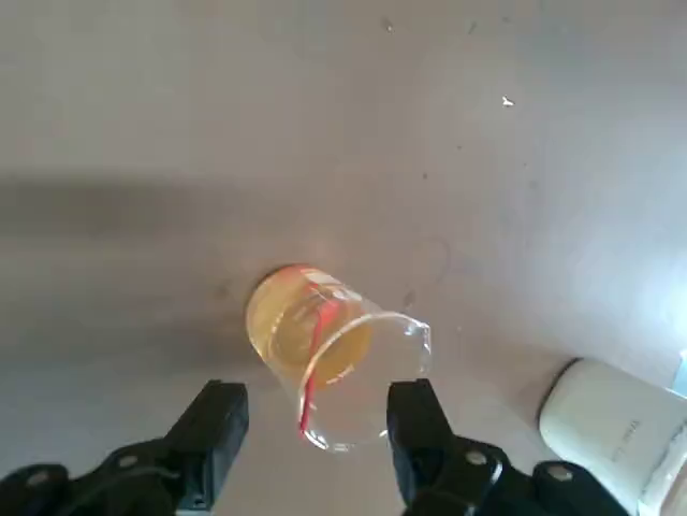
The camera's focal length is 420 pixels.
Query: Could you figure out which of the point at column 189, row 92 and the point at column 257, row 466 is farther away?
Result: It's the point at column 257, row 466.
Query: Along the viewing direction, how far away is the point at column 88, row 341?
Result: About 23 centimeters from the camera.
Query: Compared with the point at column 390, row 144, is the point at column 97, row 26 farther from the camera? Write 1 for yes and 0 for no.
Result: 0
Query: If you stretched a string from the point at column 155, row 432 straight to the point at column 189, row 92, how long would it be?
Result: Somewhere around 21 centimeters.
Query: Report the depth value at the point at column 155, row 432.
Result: Roughly 26 centimeters from the viewpoint.
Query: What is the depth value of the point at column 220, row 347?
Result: 27 centimeters.
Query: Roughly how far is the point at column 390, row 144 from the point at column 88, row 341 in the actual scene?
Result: It's about 22 centimeters.
